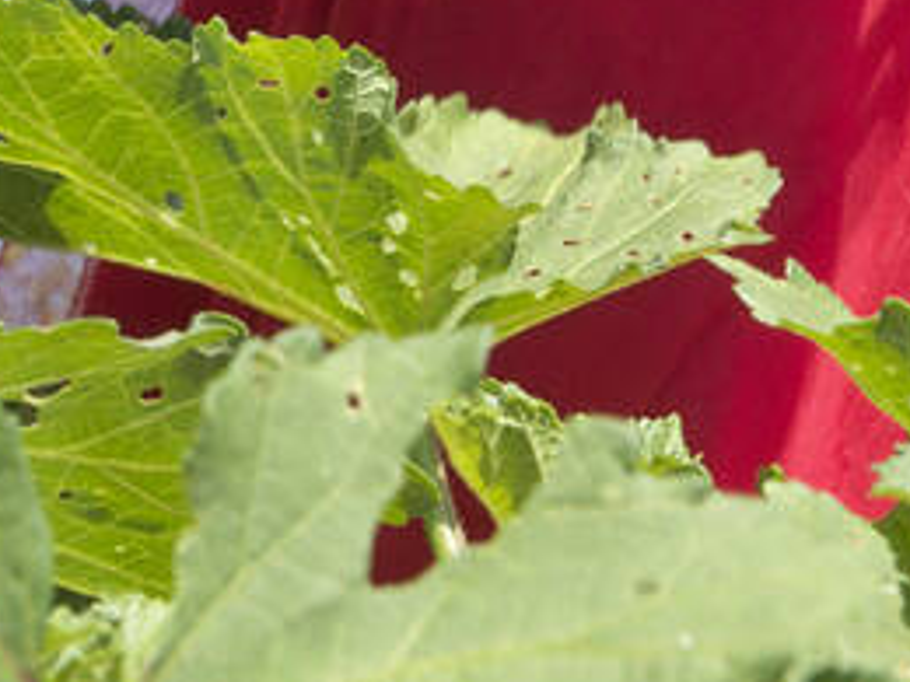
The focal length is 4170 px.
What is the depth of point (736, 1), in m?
1.397
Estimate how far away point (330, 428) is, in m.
0.692
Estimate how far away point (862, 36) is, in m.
1.403
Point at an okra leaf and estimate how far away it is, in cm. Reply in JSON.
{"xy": [187, 148], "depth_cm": 97.6}
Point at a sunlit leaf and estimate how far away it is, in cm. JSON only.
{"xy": [106, 435], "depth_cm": 89.0}
